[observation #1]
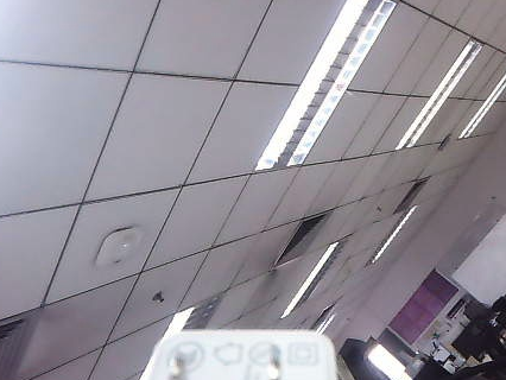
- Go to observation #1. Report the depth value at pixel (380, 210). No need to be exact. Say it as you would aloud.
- five hundred seventy-four centimetres
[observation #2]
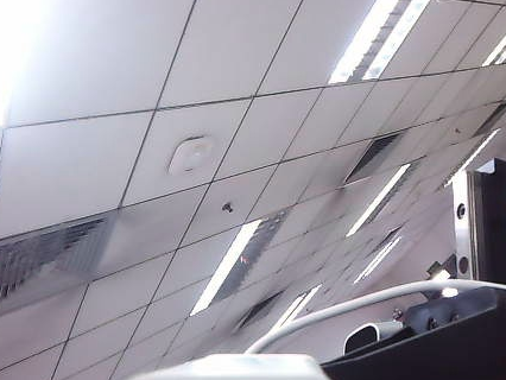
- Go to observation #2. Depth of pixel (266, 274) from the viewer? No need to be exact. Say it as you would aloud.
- four hundred eighty-five centimetres
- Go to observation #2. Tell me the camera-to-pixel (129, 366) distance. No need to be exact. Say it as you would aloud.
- four hundred twenty-eight centimetres
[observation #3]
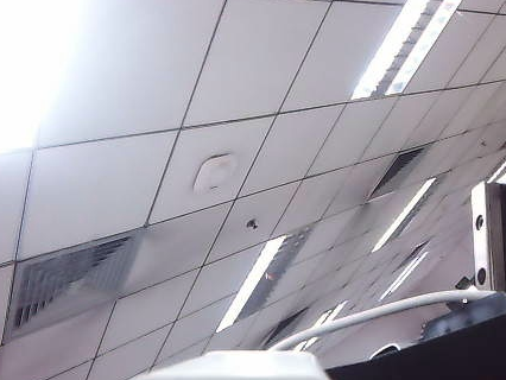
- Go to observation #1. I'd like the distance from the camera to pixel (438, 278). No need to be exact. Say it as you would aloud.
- seven hundred twenty-seven centimetres
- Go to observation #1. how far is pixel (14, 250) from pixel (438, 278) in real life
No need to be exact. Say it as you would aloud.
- six hundred twenty-nine centimetres
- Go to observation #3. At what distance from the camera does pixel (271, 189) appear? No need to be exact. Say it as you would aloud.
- three hundred fifteen centimetres
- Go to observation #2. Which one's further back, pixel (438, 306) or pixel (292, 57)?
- pixel (292, 57)
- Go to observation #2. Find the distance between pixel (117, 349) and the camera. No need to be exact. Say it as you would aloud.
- three hundred eighty-eight centimetres
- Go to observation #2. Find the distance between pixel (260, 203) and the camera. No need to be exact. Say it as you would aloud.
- three hundred sixty centimetres
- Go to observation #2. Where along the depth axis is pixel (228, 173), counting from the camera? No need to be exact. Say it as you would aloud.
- three hundred two centimetres
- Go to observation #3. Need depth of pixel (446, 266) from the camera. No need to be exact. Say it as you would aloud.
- seven hundred forty-eight centimetres
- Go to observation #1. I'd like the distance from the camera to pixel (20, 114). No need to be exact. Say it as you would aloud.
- one hundred seventy-four centimetres
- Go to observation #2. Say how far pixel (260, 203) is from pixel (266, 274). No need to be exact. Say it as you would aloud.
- one hundred forty-two centimetres
